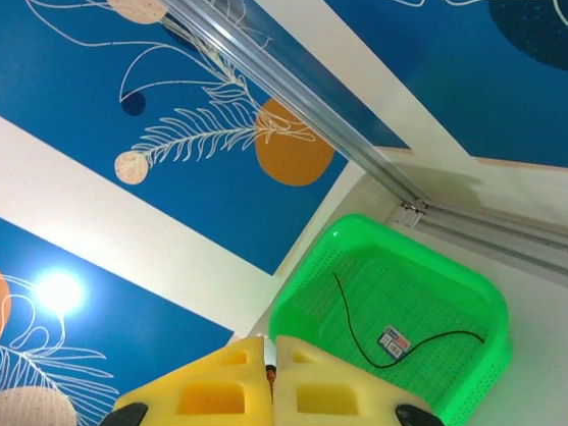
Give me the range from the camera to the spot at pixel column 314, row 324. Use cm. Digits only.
72.6
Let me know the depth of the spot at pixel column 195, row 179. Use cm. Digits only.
63.7
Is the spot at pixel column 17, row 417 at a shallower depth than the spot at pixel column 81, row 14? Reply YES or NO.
NO
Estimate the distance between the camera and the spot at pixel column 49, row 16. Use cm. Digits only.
51.6
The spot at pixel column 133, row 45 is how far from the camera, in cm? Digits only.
56.1
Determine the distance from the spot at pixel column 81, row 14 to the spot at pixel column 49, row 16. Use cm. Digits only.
3.9
